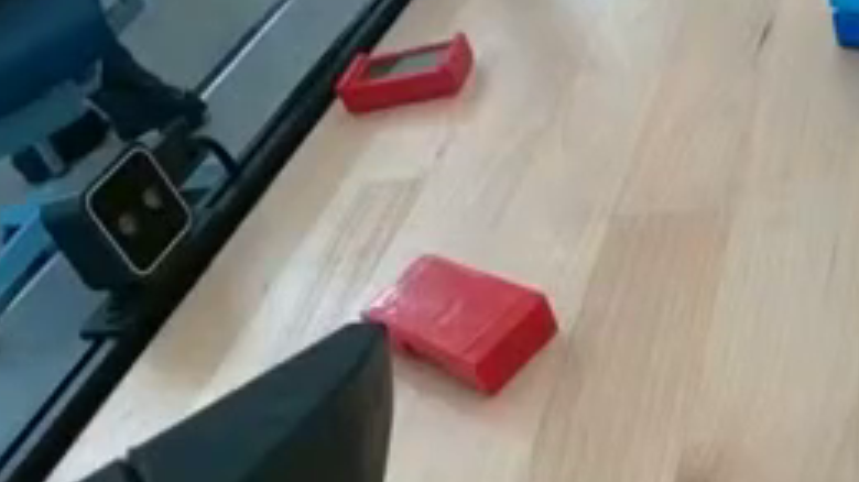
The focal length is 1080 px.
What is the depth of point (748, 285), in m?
0.345
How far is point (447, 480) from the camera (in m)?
0.316
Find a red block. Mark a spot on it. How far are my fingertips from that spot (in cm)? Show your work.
Where the fingertips would meet: pixel (681, 371), depth ≈ 10.9 cm
Red block: pixel (467, 321), depth ≈ 34.5 cm
Ahead = object depth - fingertip depth = 34.5 - 10.9 = 23.6 cm
Right of the fingertips ≈ -4.6 cm
Down from the fingertips ≈ 2.4 cm
Straight-line distance = √(ahead² + right² + down²) = √(23.6² + (-4.6)² + 2.4²) = 24.2 cm
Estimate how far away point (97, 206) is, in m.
0.432
